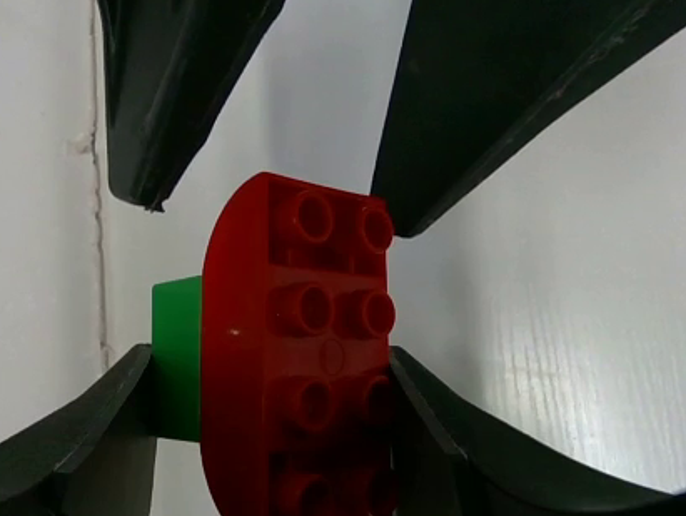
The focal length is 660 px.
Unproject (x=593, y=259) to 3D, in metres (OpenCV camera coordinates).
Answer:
(0.102, 0.001, 0.278)

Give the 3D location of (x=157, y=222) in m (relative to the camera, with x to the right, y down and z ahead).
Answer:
(-0.090, -0.017, 0.313)

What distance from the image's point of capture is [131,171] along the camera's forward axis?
9.8 centimetres

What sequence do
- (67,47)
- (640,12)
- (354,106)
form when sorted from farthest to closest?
(67,47)
(354,106)
(640,12)

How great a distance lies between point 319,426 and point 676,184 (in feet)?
0.740

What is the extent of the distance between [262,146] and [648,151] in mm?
165

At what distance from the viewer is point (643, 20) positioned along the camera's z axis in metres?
0.109

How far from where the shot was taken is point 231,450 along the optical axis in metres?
0.109

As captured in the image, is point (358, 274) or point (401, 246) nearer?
point (358, 274)

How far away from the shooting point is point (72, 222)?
12.48 inches

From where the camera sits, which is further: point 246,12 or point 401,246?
point 401,246

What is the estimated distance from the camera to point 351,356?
119mm

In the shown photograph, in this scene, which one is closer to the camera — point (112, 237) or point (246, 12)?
point (246, 12)

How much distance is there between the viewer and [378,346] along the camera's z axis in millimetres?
124

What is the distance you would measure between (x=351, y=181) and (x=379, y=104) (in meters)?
0.037

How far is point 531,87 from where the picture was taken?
11.9 cm

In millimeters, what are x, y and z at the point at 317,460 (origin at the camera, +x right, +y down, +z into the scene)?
(-4, 35, 112)

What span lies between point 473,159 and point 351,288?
0.034 meters

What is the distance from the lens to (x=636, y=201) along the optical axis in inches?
10.97

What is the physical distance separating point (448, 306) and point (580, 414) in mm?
67

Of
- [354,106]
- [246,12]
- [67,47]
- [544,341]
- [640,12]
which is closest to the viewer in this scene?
[246,12]

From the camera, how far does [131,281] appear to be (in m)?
0.311

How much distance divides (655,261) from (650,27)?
0.183 metres
